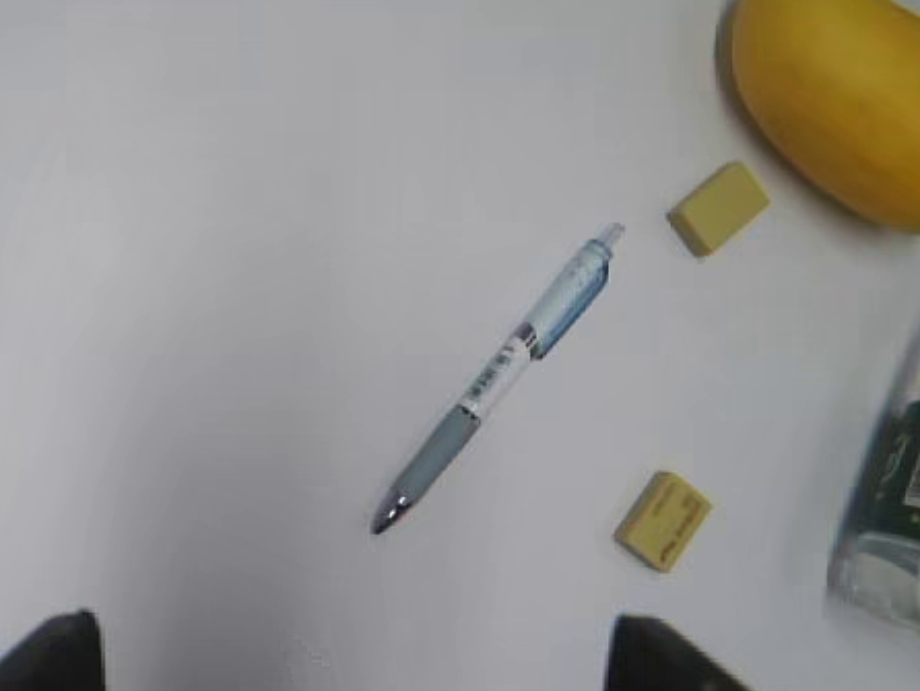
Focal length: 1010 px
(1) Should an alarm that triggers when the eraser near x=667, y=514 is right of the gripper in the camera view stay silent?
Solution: no
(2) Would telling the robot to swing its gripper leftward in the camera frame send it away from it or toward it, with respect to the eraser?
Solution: away from it
